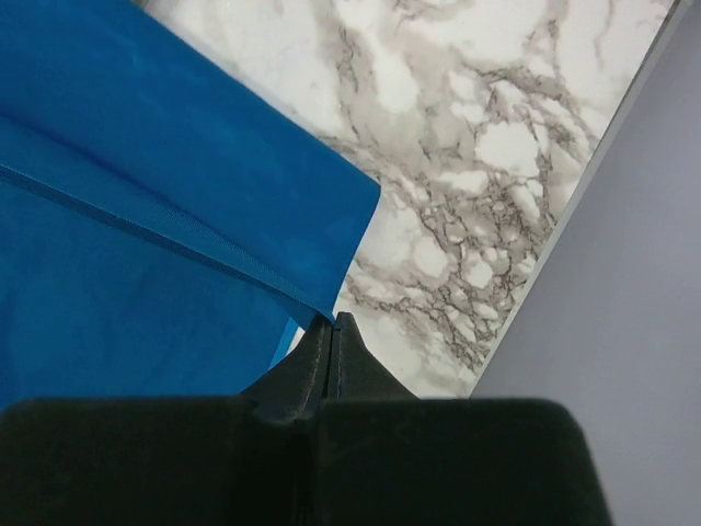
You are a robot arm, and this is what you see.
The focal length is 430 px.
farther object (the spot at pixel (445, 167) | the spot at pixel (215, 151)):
spot at pixel (445, 167)
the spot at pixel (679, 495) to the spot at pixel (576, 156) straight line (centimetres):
24.0
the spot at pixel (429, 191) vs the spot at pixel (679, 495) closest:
spot at pixel (679, 495)
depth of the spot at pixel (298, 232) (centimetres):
29.0
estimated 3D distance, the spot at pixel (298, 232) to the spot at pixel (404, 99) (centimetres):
11.8
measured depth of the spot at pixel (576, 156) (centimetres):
34.2
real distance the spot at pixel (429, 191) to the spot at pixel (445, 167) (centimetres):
2.1
